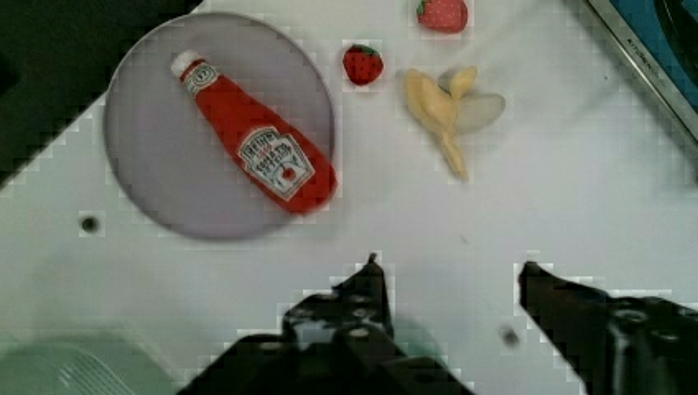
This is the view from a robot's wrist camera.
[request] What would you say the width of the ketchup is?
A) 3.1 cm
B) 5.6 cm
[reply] B
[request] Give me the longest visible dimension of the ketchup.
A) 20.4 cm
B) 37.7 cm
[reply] A
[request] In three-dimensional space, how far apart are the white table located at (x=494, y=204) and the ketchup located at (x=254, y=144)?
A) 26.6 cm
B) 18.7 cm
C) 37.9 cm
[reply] A
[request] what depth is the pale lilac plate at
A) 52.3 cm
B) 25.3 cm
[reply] A
